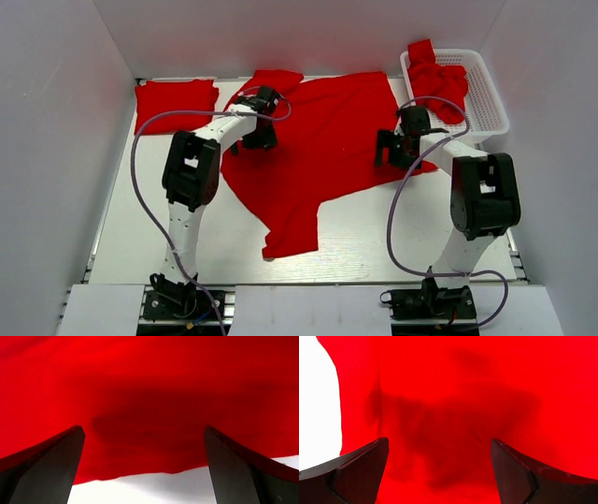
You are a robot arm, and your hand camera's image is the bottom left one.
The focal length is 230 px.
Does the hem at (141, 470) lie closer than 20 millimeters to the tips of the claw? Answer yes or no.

no

